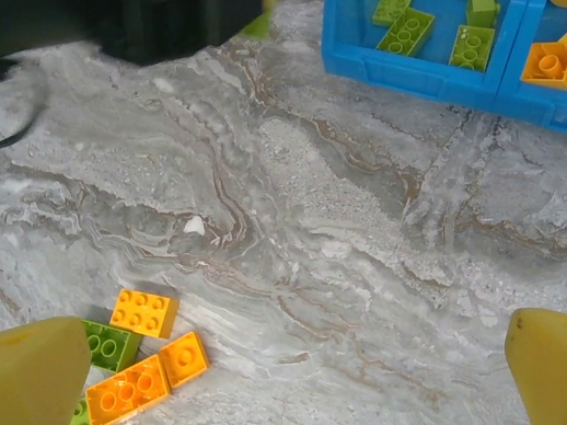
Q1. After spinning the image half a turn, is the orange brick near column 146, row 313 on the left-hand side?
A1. No

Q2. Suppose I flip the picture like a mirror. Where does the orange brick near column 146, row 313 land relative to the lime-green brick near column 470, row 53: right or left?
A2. Right

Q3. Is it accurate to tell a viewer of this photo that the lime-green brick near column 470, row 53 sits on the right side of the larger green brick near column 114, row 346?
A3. Yes

